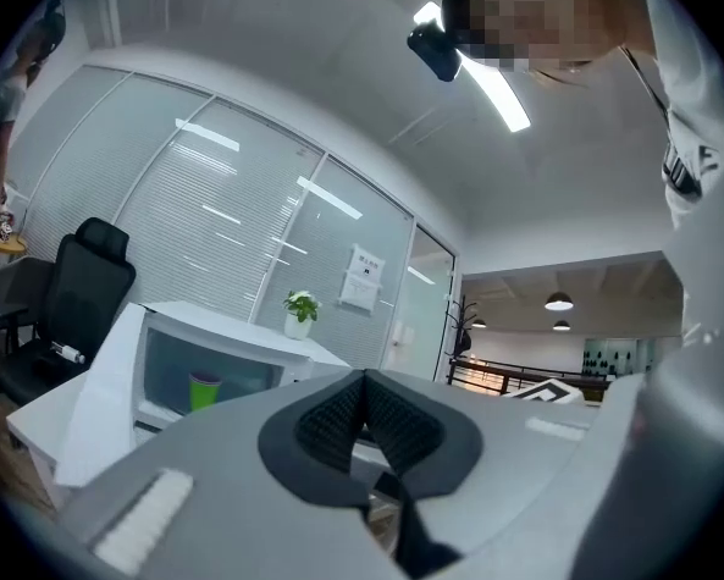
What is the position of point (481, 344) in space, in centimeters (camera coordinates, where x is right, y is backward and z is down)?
(413.6, -561.8, 195.4)

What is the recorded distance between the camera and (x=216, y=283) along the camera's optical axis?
926 millimetres

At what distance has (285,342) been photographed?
0.434 metres

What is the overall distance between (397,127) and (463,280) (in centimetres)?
221.7

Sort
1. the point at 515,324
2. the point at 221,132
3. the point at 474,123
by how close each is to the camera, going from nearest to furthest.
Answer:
the point at 221,132 → the point at 474,123 → the point at 515,324

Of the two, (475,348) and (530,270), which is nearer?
(530,270)

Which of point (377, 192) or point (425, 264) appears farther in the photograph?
point (425, 264)

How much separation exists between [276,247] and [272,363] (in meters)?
0.974

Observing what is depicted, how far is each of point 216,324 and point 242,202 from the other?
1.016m

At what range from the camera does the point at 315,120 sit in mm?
1263

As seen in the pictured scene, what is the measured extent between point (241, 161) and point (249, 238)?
0.574 m

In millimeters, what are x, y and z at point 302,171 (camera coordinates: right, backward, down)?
(-463, -1219, -904)

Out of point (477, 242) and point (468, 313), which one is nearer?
point (477, 242)

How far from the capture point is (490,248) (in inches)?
84.50

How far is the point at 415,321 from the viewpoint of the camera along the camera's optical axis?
1.876 metres

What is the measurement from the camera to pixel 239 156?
958 mm

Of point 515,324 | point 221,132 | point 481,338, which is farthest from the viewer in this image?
point 481,338

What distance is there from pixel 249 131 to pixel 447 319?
108.16 inches

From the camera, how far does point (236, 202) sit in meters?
0.974

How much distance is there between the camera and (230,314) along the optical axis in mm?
964

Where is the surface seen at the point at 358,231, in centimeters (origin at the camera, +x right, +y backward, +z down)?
(-3.2, -148.1, -48.8)

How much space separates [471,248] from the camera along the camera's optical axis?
2.377m

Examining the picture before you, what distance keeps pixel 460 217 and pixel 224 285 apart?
9.824 feet
